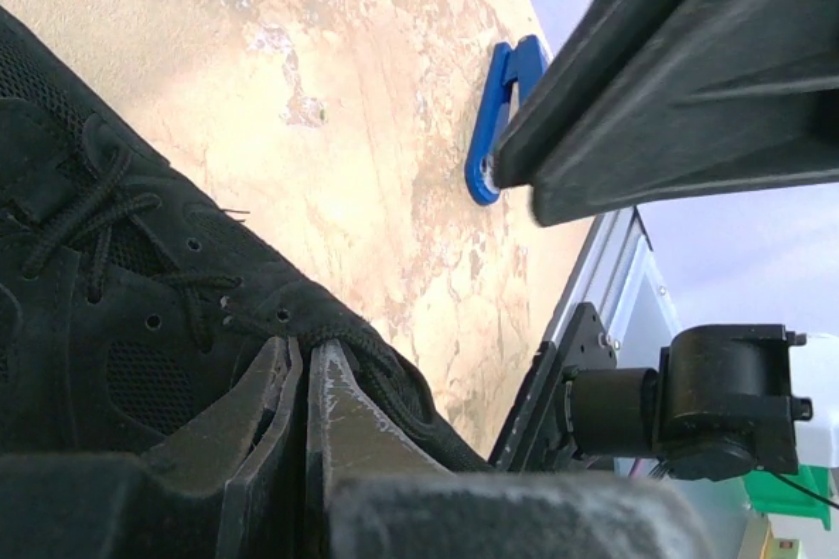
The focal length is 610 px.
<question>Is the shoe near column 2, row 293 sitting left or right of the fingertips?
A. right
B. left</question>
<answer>B</answer>
